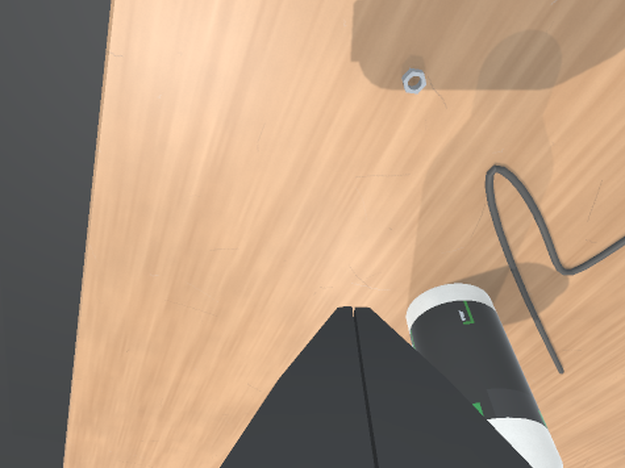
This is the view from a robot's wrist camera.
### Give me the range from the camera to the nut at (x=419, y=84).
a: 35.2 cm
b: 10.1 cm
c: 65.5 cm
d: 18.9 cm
d

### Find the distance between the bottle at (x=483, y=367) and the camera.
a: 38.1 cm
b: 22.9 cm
b

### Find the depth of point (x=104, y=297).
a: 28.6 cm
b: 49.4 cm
a

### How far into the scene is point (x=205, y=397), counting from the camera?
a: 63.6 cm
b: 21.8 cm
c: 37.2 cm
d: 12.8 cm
c

